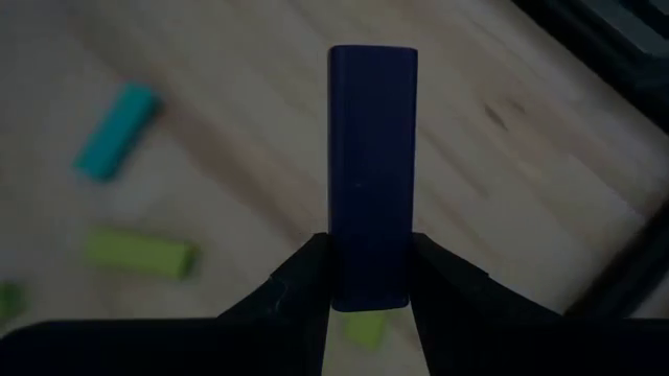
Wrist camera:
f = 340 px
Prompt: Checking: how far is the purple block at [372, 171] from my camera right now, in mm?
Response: 95 millimeters

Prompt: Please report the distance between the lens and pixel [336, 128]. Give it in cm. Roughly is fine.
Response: 9 centimeters

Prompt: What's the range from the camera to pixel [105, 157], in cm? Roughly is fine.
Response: 25 centimeters

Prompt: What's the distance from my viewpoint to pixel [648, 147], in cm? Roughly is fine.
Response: 26 centimeters

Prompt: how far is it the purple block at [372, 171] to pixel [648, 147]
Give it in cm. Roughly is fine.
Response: 28 centimeters

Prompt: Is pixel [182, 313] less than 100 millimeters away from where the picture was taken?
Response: no

